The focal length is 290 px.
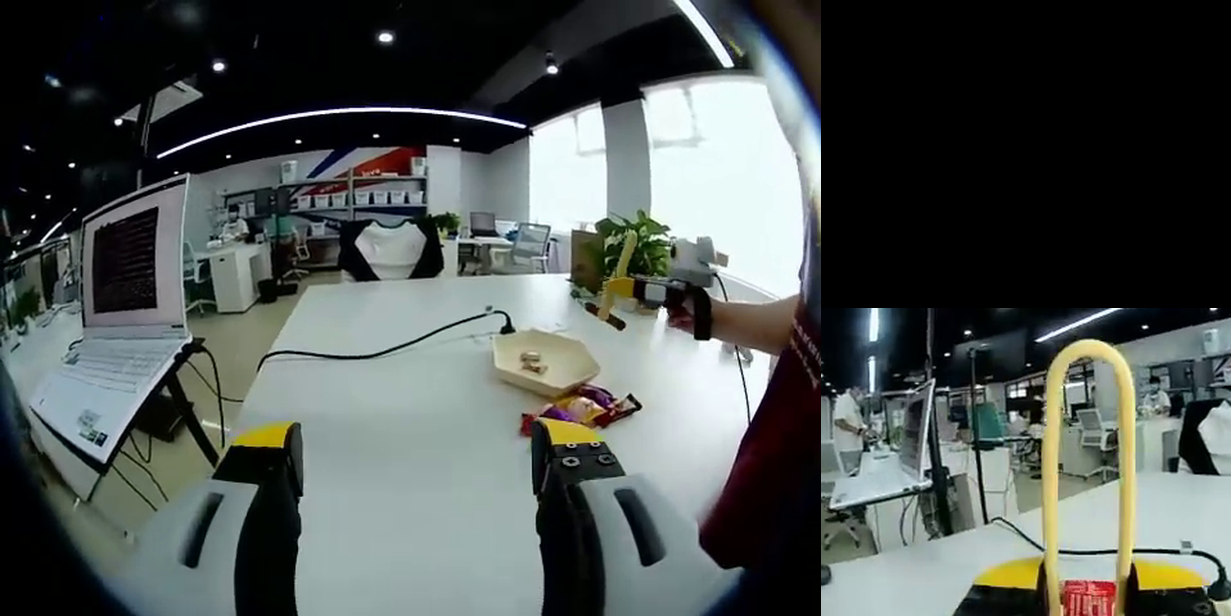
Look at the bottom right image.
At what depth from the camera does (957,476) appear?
2282 millimetres

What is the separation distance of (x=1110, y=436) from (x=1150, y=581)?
3.658 metres

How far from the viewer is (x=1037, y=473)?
4.604 metres

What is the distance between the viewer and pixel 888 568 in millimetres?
498

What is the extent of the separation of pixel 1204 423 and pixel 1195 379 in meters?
2.736

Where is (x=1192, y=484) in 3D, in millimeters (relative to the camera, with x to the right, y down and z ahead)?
(482, 78, 754)

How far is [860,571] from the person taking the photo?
1.574 feet

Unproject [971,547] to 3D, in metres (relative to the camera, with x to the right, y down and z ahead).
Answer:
(-0.117, 0.175, 0.580)

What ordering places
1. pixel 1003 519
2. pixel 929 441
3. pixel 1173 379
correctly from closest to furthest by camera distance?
pixel 1003 519 → pixel 929 441 → pixel 1173 379

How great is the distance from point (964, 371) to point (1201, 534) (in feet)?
5.977

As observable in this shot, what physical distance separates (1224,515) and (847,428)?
3.413m

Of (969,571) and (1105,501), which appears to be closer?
(969,571)

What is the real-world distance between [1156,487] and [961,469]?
5.698 feet

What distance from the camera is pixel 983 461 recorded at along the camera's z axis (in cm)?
209.7

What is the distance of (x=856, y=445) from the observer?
298.7 centimetres

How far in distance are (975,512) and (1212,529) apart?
1.875 m

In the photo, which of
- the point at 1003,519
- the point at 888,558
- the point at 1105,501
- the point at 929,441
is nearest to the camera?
the point at 888,558

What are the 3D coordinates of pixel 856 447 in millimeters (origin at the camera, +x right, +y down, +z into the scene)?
(-1983, -104, 2970)

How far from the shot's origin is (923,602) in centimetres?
38.8

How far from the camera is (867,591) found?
0.409m

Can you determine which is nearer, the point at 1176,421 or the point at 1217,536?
the point at 1217,536

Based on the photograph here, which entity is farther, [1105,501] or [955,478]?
[955,478]

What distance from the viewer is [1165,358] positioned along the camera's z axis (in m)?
4.881
